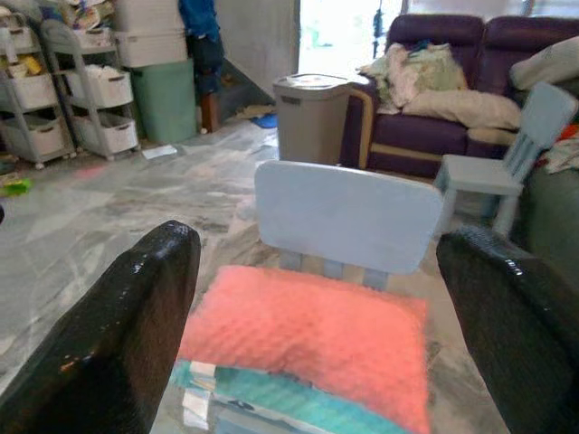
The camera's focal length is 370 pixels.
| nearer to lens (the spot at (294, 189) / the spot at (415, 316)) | The spot at (415, 316). |
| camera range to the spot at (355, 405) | 59 cm. |
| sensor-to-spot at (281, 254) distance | 81 cm. |
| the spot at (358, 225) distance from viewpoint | 73 cm. |
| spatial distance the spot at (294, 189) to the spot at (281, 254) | 16 cm. |
